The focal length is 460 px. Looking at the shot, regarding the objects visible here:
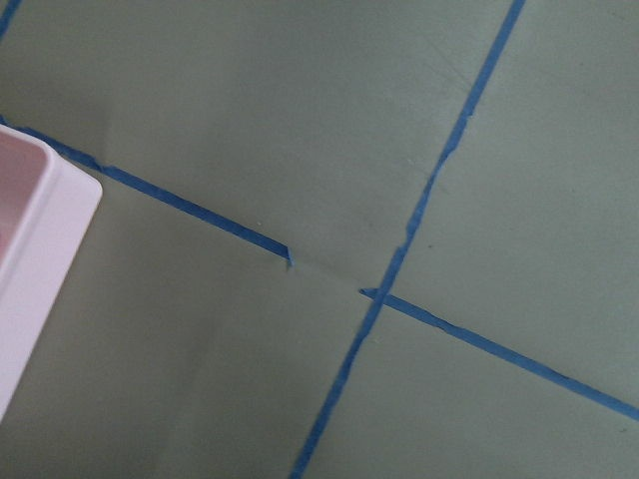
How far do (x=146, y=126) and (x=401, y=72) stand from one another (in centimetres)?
22.8

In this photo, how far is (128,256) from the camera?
391 millimetres

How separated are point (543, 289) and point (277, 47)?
1.039ft

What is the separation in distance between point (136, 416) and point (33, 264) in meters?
0.15

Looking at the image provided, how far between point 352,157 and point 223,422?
0.25 meters

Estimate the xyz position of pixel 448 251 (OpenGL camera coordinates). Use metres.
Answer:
(0.112, -0.012, -0.403)

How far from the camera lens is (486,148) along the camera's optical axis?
0.41 meters

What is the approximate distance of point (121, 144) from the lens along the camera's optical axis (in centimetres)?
39.6

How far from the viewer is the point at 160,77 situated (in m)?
0.40

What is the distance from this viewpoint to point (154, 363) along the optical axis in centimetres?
38.7

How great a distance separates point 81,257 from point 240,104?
0.616 ft

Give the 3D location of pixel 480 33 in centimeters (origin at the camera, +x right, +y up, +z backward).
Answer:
(14.4, 18.5, -41.6)

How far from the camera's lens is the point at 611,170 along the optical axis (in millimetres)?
413

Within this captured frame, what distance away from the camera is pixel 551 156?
411 mm

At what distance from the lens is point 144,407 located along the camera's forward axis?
0.39 metres

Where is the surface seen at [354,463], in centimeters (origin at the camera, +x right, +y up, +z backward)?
(2.9, -19.0, -38.9)

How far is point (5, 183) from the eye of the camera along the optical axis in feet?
1.27

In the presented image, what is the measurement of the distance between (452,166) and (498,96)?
0.252 ft
